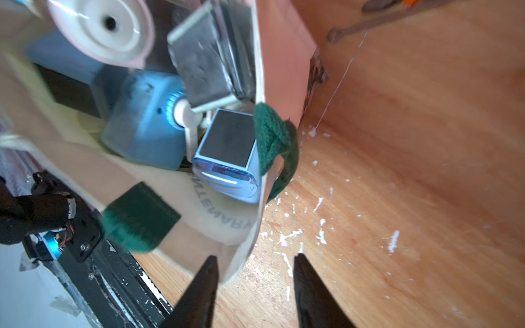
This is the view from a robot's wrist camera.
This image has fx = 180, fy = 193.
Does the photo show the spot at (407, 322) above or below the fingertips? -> below
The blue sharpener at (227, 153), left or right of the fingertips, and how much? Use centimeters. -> 2.4 cm left
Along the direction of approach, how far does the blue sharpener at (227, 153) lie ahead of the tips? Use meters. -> about 0.068 m
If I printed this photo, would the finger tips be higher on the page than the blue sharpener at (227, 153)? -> no
